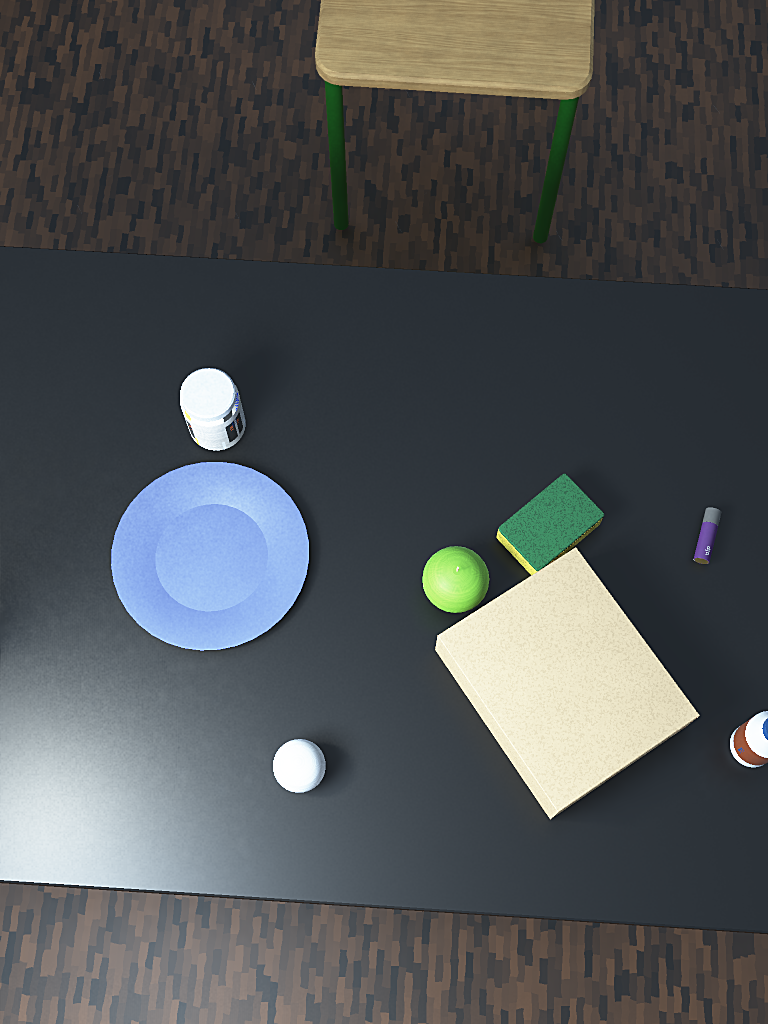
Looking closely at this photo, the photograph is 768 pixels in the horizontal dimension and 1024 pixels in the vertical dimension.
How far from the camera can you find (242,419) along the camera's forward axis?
1.528m

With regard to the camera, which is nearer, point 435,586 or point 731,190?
point 435,586

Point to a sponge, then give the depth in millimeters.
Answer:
(550,524), 1485 millimeters

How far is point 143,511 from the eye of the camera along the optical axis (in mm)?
1511

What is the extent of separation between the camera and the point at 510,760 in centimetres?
142.6

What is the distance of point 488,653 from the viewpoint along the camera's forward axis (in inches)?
55.11

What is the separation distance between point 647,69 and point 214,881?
1897mm

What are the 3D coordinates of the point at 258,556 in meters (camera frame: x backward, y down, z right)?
(-1.503, 0.052, -0.146)

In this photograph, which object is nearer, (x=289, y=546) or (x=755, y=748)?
(x=755, y=748)

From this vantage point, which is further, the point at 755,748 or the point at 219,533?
the point at 219,533

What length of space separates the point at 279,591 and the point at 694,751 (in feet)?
1.631

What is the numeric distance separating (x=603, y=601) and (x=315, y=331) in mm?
494

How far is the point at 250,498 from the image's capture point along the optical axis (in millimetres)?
1520

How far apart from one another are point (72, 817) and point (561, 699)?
54.5 centimetres

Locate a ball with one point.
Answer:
(299,765)

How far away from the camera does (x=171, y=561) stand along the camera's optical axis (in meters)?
1.500

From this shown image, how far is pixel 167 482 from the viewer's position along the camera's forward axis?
152.2 cm

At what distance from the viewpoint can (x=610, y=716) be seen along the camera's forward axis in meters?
1.377

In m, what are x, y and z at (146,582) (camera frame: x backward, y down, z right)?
(-1.487, 0.081, -0.273)
